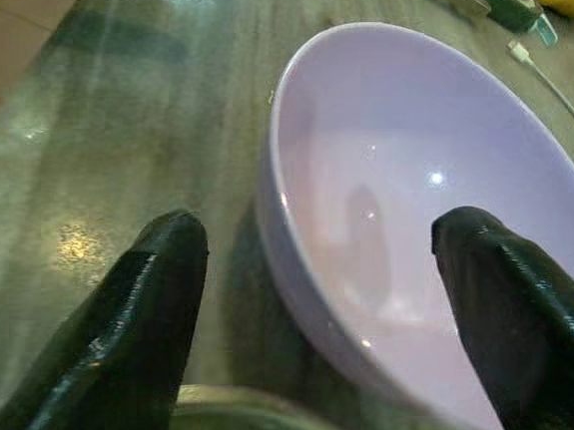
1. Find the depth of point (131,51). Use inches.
6 in
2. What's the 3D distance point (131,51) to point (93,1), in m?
0.03 m
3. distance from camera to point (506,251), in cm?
7 cm
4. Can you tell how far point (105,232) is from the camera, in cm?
13 cm
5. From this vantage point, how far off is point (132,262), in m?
0.07 m
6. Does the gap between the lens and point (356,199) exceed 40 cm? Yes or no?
No
